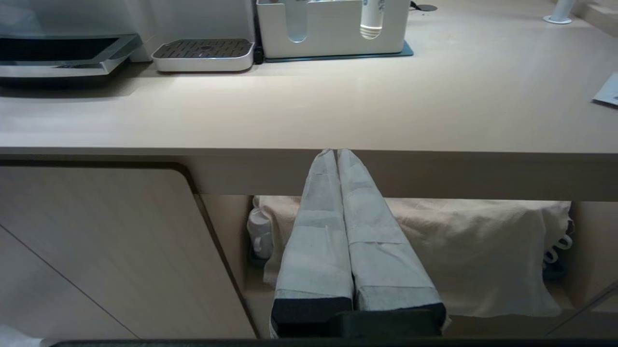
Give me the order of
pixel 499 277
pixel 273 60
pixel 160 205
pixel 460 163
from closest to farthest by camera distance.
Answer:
pixel 460 163 → pixel 160 205 → pixel 273 60 → pixel 499 277

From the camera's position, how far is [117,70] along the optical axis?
606mm

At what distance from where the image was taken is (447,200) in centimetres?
74.8

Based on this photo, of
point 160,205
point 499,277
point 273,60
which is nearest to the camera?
point 160,205

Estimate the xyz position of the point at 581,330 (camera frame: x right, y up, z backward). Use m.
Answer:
(0.717, -0.404, -0.826)

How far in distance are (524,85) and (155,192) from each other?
2.087 ft

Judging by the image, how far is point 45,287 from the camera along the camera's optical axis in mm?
801

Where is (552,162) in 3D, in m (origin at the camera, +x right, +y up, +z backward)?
(0.323, 0.021, -0.415)

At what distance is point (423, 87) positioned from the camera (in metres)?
0.533

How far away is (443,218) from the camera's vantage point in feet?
2.388

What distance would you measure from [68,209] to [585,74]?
942 millimetres

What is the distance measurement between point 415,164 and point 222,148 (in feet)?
0.875

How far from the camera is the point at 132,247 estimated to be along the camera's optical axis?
62.7cm

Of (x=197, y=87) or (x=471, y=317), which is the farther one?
(x=471, y=317)

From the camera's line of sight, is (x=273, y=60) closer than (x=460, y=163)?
No

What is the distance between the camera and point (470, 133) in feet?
1.438

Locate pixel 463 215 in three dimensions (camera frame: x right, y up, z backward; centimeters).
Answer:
(35.5, -8.8, -72.2)

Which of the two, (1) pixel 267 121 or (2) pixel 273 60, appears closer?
(1) pixel 267 121

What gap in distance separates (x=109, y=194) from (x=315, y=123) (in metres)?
0.354

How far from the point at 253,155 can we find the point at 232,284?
397 millimetres

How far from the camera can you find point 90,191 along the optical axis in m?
0.509

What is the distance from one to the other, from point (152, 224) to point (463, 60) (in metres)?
0.662

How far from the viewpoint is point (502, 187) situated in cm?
45.5
